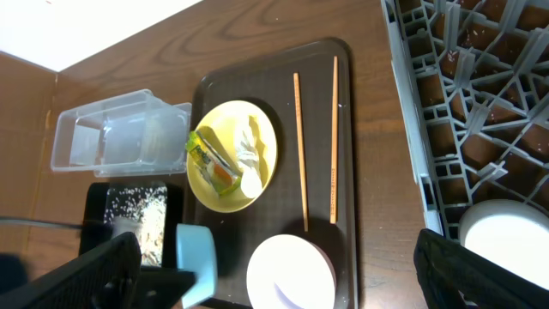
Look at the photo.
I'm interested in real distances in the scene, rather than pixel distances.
Between the spot at pixel (393,204) and the spot at pixel (414,279), how far is it?
Answer:
Around 3.4in
how far behind the spot at pixel (66,112), depth-wise, is the spot at pixel (54,254)?
Answer:
Around 4.6in
Depth-wise, which is further back, the spot at pixel (367,183) or the spot at pixel (32,259)?
Answer:
The spot at pixel (32,259)
Nearer to camera: the spot at pixel (393,204), or the spot at pixel (77,159)?
Answer:
The spot at pixel (393,204)
In the actual world, the spot at pixel (54,254) is how far from the spot at pixel (367,183)?
Answer:
Around 32.1in
Let me know the depth of the spot at pixel (414,279).
Answer:
Around 12.4in
